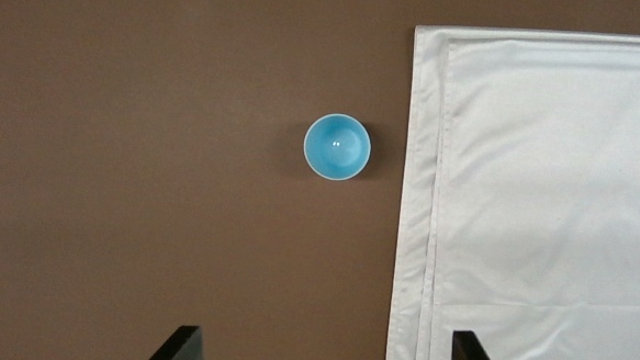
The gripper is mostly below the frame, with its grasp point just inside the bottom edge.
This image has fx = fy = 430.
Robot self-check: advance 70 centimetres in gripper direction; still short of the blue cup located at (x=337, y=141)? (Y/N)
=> N
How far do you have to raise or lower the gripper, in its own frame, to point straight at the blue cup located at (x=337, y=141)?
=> 9.1 centimetres up
